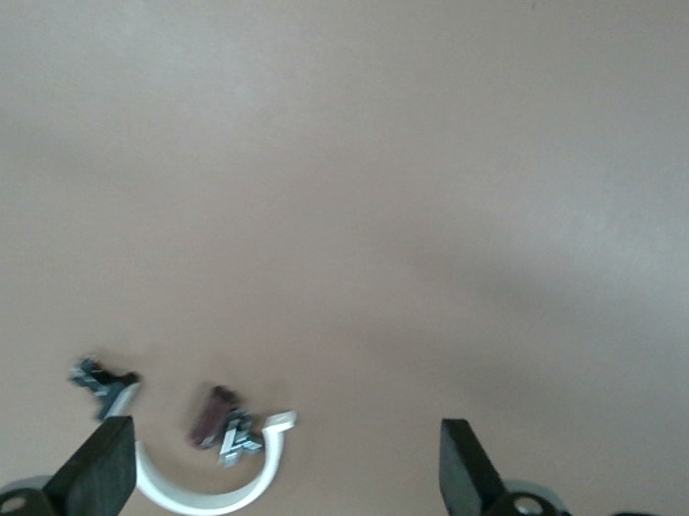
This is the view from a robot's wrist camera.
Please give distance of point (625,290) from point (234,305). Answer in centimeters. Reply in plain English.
In the real scene, point (625,290) and point (234,305) are separated by 38.8 cm, point to point.
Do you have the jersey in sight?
no
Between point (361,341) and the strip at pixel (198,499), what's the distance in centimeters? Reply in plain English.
Point (361,341) and the strip at pixel (198,499) sit about 25.3 cm from each other.
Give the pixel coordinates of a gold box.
I'd need a view that shows the gold box, and this one doesn't.
